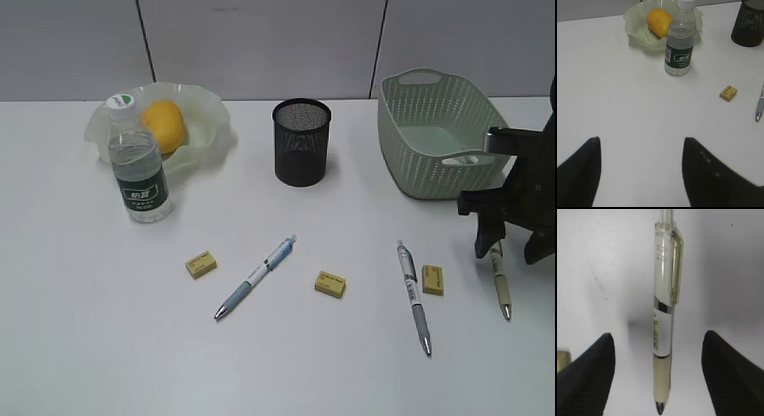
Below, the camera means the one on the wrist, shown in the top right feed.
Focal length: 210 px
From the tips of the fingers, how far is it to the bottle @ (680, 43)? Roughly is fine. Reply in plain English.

Approximately 35 cm.

